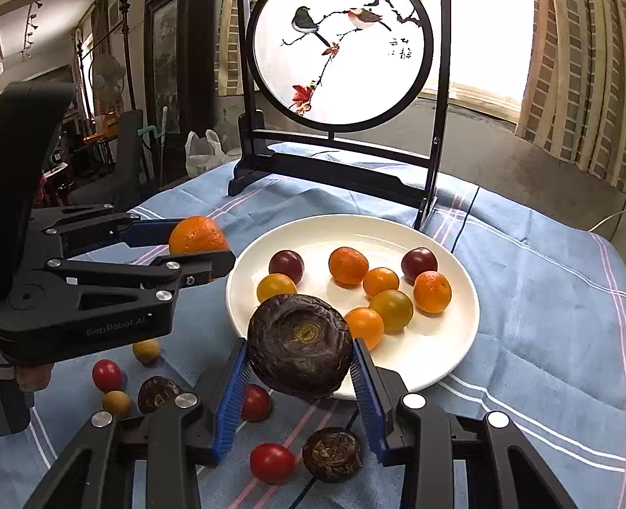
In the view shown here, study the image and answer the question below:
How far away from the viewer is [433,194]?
0.40 meters

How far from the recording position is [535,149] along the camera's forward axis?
0.74 meters

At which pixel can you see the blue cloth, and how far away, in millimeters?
(537, 281), 324 millimeters

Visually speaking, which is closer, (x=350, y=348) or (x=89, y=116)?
(x=350, y=348)

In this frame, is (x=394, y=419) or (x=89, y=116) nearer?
(x=394, y=419)

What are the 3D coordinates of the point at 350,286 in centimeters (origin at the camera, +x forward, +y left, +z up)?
(31.6, -4.1, -3.5)

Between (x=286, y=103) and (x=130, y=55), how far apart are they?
199.6 centimetres

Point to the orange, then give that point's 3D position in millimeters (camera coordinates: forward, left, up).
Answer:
(198, 236), at (169, 70, 12)

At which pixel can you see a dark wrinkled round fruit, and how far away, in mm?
(300, 345), 106 mm

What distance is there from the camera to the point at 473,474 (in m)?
0.06

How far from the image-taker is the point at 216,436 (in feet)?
0.21

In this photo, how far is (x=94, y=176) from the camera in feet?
9.29

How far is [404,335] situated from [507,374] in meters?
0.12

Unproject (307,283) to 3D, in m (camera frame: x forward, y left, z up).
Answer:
(0.321, 0.006, -0.032)

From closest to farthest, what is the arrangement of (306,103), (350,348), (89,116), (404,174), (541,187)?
(350,348) < (306,103) < (404,174) < (541,187) < (89,116)

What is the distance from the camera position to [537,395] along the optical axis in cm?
19.7

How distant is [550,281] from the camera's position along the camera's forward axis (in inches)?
12.71

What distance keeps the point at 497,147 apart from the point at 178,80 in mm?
1561

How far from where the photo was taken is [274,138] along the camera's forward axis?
50.0 cm

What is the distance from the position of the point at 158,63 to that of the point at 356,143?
1.69 m
